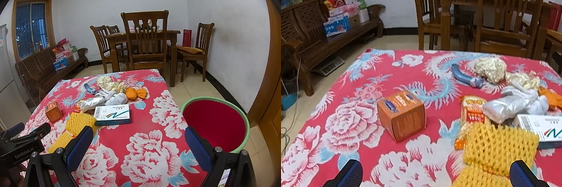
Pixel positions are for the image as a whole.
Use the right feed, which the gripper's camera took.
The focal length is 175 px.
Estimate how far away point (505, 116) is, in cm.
21.7
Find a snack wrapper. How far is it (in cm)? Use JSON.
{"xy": [471, 112], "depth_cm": 24.2}
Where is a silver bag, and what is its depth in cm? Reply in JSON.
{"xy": [501, 107], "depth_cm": 21.3}
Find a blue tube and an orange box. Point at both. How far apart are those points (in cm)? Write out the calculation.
Blue tube: pixel (466, 78), depth ≈ 33.8 cm
Orange box: pixel (402, 115), depth ≈ 20.7 cm
Gap in the image plane ≈ 12.0 cm
Depth gap = 33.8 − 20.7 = 13.1 cm
Total distance = √(gap in the image plane² + depth gap²) = √(12.0² + 13.1²) = 17.8 cm
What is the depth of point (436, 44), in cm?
202.1
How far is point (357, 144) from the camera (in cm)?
22.0
